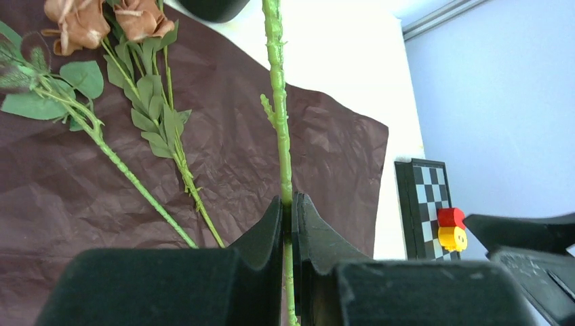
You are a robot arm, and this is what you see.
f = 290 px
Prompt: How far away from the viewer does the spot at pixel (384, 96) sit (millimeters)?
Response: 611 millimeters

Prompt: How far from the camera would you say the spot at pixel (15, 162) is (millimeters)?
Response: 209 millimeters

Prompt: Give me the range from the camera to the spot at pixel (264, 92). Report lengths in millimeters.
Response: 386 millimeters

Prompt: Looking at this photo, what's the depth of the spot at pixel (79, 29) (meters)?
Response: 0.220 meters

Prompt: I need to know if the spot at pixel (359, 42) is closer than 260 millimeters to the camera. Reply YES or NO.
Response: NO

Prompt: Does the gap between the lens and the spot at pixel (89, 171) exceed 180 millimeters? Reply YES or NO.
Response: YES

